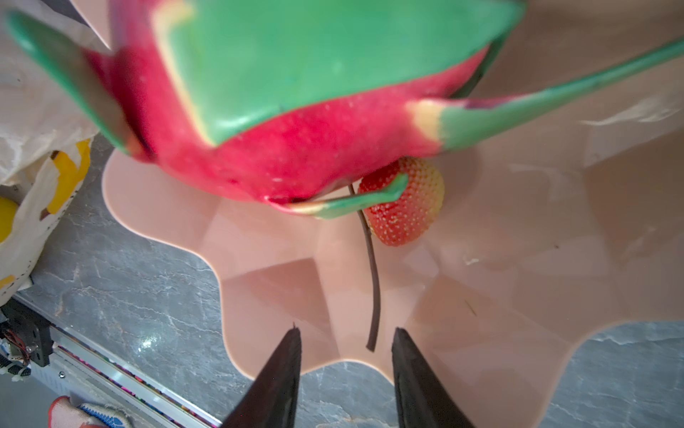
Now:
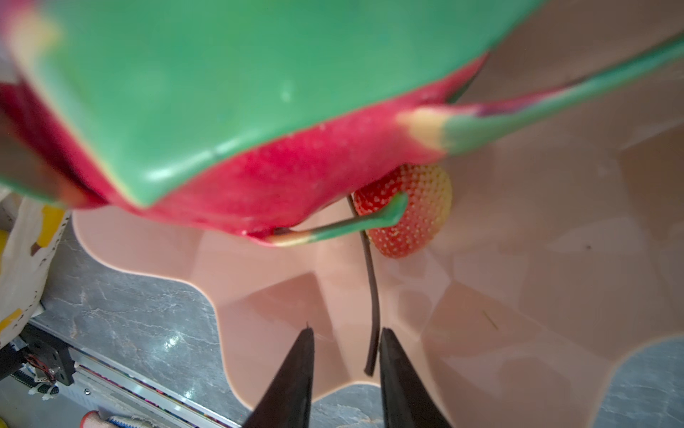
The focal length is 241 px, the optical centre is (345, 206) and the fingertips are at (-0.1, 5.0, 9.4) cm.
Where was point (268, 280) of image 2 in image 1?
[271, 261]
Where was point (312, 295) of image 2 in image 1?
[310, 281]
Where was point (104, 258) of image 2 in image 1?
[124, 220]
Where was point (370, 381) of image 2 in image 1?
[364, 359]
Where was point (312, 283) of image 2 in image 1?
[312, 268]
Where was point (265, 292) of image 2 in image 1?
[266, 274]
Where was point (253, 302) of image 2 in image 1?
[252, 284]
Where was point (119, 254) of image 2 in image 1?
[139, 218]
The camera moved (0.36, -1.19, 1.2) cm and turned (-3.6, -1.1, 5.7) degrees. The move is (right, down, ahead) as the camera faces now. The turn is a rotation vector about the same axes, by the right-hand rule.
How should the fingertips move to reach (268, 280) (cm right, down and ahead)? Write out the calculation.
In image 1: (271, 261)
Lens distortion: small
With the camera's turn undone = (271, 261) rotated by (3.6, 1.1, -5.7) degrees = (282, 252)
Parallax in y = 252 - 280 = -28 px
Pixels from centre = 252 - 206 = 46 px
Depth = (focal length × move down - pixels from centre × move ahead) / parallax = (241 × (-1.19) - 46 × 1.2) / (-28) = (-286.79 - 55.2) / (-28) = -341.99 / (-28) = 12.2 cm
Right of the camera ≈ -3.9 cm
Down from the camera ≈ 3.5 cm
From the fingertips = (right, down, depth) - fingertips = (-3.9, 3.5, 12.2) - (-0.1, 5.0, 9.4) = (-3.8, -1.5, 2.8) cm
If I closed now, would that point be between the fingertips? no
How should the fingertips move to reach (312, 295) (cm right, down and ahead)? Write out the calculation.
In image 1: (310, 281)
Lens distortion: small
With the camera's turn undone = (310, 281) rotated by (3.6, 1.1, -5.7) degrees = (322, 267)
Parallax in y = 267 - 295 = -28 px
Pixels from centre = 267 - 206 = 61 px
Depth = (focal length × move down - pixels from centre × move ahead) / parallax = (241 × (-1.19) - 61 × 1.2) / (-28) = (-286.79 - 73.2) / (-28) = -359.99 / (-28) = 12.9 cm
Right of the camera ≈ -1.7 cm
Down from the camera ≈ 4.4 cm
From the fingertips = (right, down, depth) - fingertips = (-1.7, 4.4, 12.9) - (-0.1, 5.0, 9.4) = (-1.6, -0.6, 3.5) cm
If I closed now, would that point be between the fingertips? no
